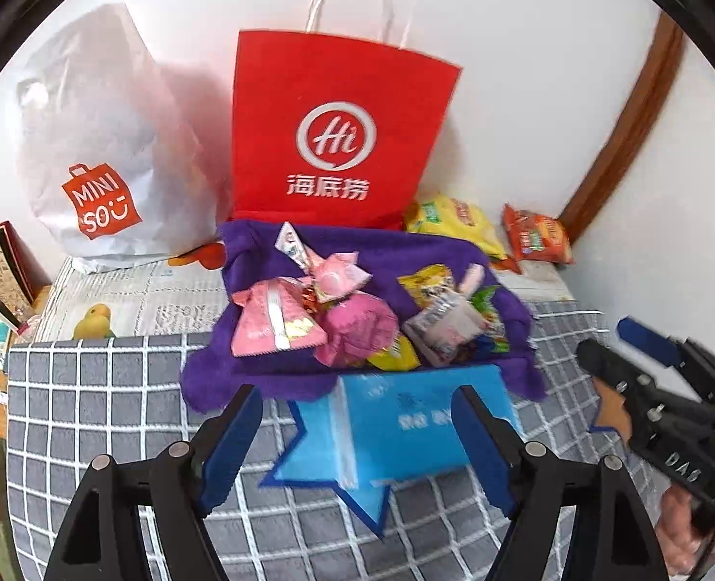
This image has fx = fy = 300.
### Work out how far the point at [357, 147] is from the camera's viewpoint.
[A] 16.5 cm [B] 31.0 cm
B

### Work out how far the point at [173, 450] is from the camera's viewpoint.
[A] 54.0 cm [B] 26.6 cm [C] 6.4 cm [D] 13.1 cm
C

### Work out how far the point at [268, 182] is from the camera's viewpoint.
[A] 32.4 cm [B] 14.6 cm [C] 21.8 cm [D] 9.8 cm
A

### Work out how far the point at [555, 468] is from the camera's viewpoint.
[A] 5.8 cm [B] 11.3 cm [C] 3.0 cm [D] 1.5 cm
A

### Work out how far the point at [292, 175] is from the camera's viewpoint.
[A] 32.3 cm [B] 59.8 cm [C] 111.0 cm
A

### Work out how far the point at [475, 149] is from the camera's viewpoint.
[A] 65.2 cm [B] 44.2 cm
B

